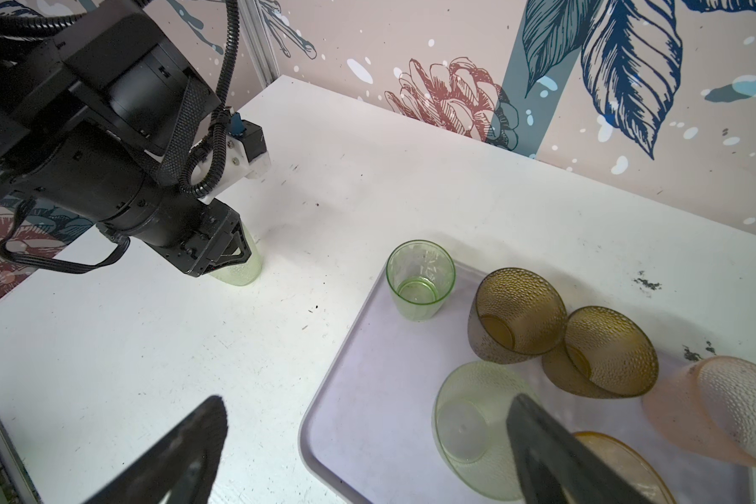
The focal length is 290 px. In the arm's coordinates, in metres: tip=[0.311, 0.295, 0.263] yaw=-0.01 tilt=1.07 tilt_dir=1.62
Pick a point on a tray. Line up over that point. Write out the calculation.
Tray: pixel (367, 448)
Going straight down, the gripper lands at: (390, 439)
Gap right in the image ~ -0.024 m
Gap up in the image ~ -0.007 m
Image right, in the arm's axes = (cos(yaw), sin(yaw)) = (cos(-0.01), sin(-0.01)) = (1.000, -0.010)
Image up, in the arm's axes = (-sin(yaw), cos(yaw)) = (0.010, 1.000)
Move = gap right * image right + gap up * image up = -0.024 * (1.000, -0.010) + (-0.007) * (0.010, 1.000) = (-0.024, -0.007) m
Target = tip + move = (0.311, 0.295) + (-0.024, -0.007) = (0.287, 0.288) m
Length of the move = sqrt((-0.024)**2 + (-0.007)**2) = 0.025 m
Lined up to begin with (within 0.02 m)? 0.025 >= 0.02, so no
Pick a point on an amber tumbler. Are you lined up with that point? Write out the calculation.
Amber tumbler: pixel (517, 314)
Going straight down, the gripper lands at: (390, 439)
Gap right in the image ~ 0.147 m
Gap up in the image ~ 0.106 m
Image right, in the arm's axes = (cos(yaw), sin(yaw)) = (cos(-0.01), sin(-0.01)) = (1.000, -0.010)
Image up, in the arm's axes = (-sin(yaw), cos(yaw)) = (0.010, 1.000)
Move = gap right * image right + gap up * image up = 0.147 * (1.000, -0.010) + 0.106 * (0.010, 1.000) = (0.148, 0.105) m
Target = tip + move = (0.311, 0.295) + (0.148, 0.105) = (0.459, 0.400) m
Length of the move = sqrt(0.148**2 + 0.105**2) = 0.181 m
Lined up (within 0.02 m)? 0.181 >= 0.02, so no
